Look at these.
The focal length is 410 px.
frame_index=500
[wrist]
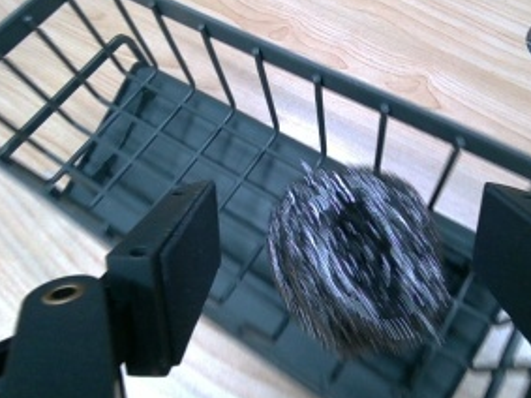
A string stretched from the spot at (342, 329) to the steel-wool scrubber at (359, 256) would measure 0.025m.
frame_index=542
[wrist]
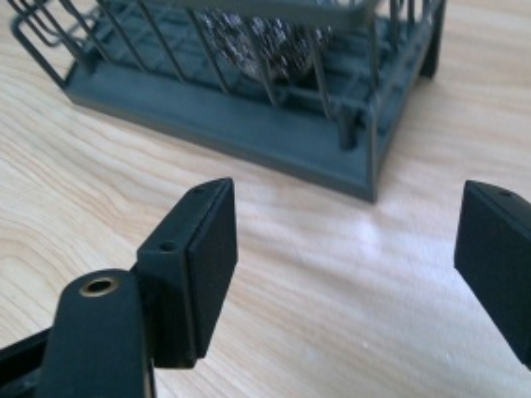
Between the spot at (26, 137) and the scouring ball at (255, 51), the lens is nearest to the scouring ball at (255, 51).
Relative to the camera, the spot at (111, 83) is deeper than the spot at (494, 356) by 0.128m.
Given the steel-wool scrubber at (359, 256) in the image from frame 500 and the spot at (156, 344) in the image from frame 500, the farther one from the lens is the steel-wool scrubber at (359, 256) in the image from frame 500.
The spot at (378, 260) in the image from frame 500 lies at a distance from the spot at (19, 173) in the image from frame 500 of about 0.178m.
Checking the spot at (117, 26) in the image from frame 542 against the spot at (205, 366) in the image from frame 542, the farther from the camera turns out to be the spot at (117, 26) in the image from frame 542.
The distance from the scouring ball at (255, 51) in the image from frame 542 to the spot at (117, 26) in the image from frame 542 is 0.114m.
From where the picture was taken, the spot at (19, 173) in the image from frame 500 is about 0.213m away.
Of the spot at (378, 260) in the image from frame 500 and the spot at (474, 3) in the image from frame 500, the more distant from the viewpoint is the spot at (474, 3) in the image from frame 500.
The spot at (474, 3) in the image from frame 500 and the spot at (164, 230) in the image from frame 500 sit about 0.292m from each other.
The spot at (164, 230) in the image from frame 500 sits 0.080m from the camera.
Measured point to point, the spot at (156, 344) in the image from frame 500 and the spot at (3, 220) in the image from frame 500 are 0.239m apart.
